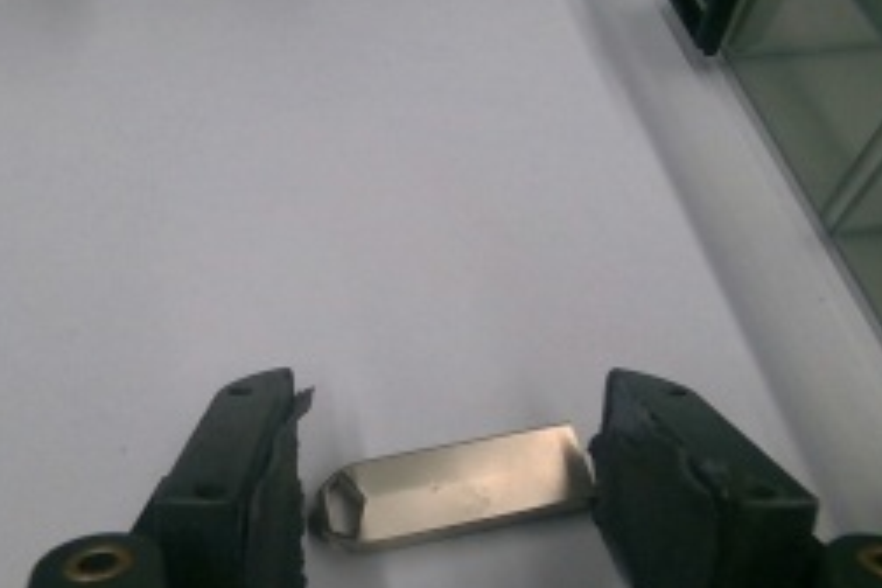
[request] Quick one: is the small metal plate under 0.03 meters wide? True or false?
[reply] True
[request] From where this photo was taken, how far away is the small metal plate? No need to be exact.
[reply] I'd say 0.11 meters.
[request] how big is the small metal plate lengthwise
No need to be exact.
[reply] 0.04 meters, roughly.
